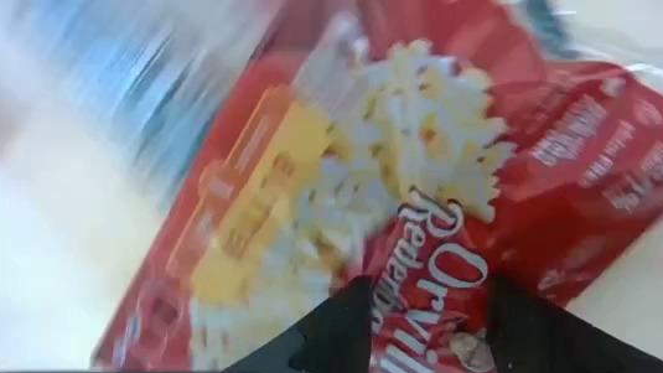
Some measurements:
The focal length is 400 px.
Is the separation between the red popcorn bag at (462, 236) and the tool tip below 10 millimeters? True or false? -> false
